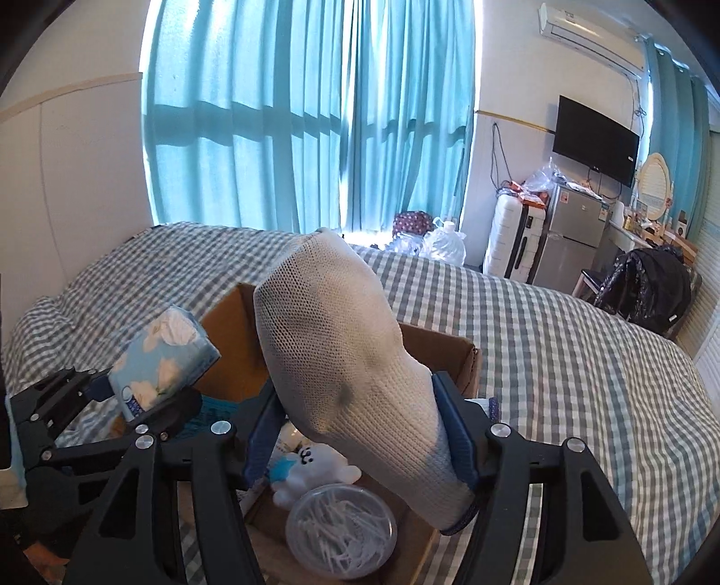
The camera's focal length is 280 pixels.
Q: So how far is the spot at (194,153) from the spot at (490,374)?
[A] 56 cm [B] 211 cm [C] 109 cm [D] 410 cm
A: [C] 109 cm
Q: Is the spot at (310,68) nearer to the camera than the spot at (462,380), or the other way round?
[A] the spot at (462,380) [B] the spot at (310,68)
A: [A] the spot at (462,380)
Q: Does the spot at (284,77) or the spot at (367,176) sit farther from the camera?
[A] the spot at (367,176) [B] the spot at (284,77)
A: [A] the spot at (367,176)
